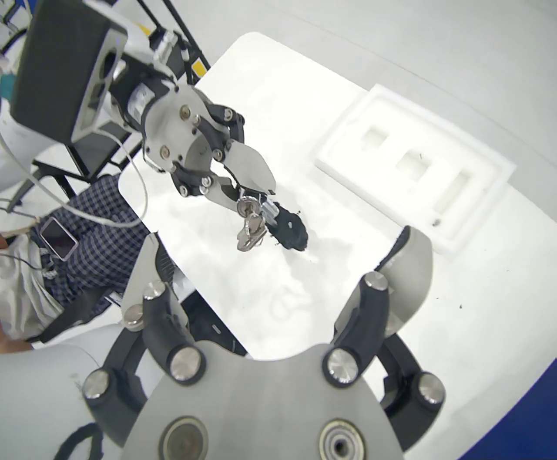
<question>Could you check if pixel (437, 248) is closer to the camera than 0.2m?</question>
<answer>no</answer>
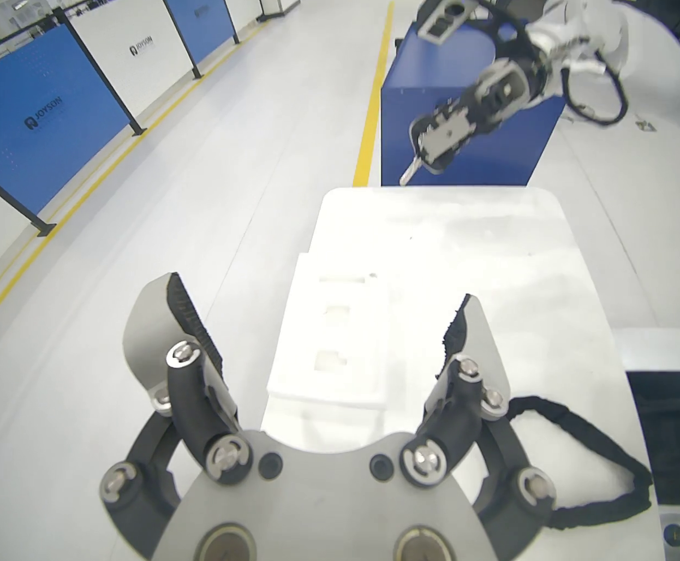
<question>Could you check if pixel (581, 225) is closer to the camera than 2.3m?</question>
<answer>yes</answer>
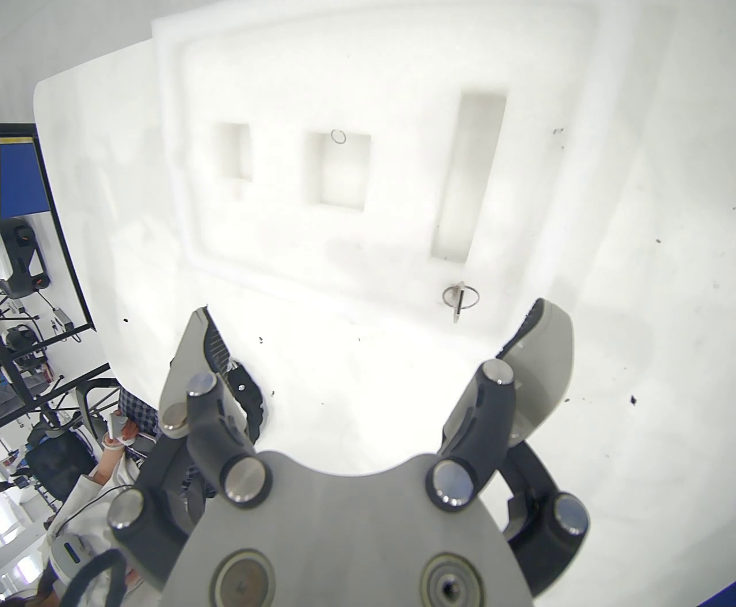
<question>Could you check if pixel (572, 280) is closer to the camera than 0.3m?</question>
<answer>yes</answer>
